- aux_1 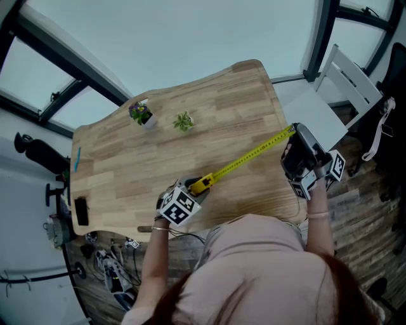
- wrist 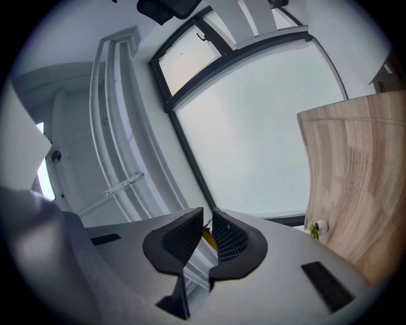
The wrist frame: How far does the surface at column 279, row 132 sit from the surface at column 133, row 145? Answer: about 1387 millimeters
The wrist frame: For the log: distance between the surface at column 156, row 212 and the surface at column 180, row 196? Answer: about 305 millimeters
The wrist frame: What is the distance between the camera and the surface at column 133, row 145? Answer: about 902 millimeters
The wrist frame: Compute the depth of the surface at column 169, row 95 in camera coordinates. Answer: about 977 millimeters
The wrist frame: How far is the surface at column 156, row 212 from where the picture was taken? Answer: about 912 millimeters
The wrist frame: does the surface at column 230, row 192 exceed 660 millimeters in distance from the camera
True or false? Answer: true
